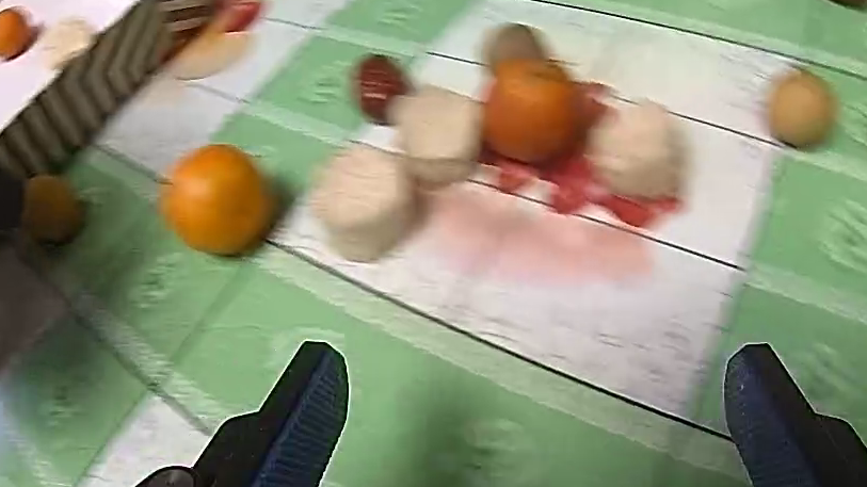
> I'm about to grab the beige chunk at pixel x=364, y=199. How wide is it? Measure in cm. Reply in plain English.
Close to 2.9 cm.
